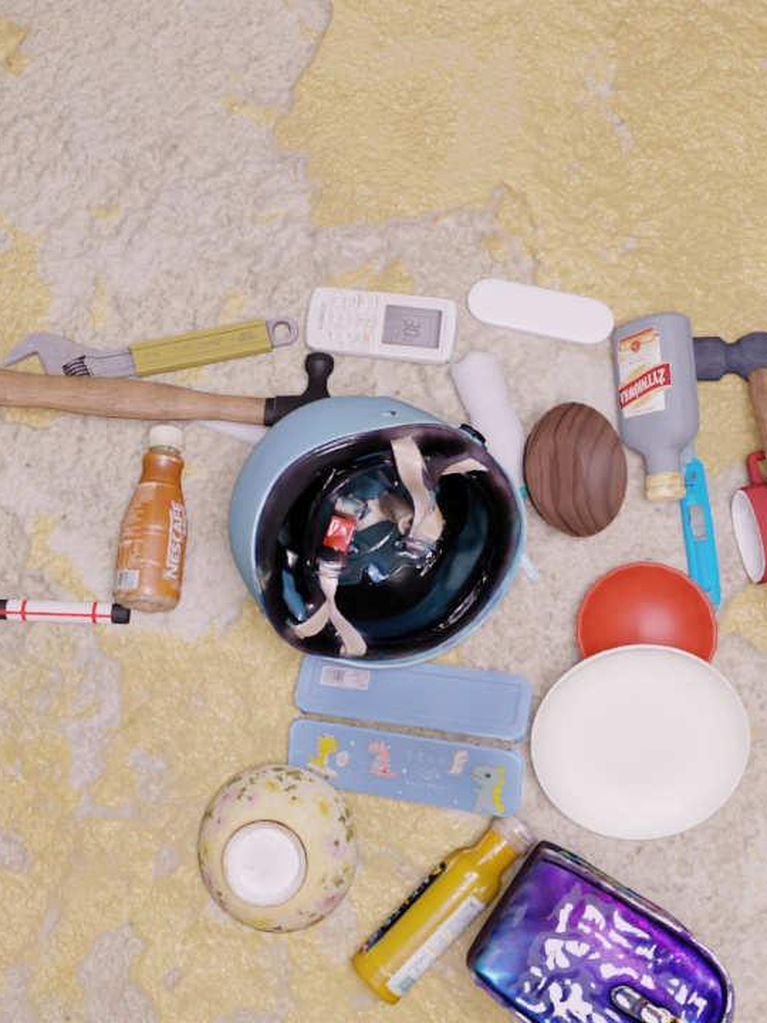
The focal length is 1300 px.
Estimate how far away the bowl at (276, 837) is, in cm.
110.6
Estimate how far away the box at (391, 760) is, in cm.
112.2
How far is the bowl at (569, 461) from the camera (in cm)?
115.5
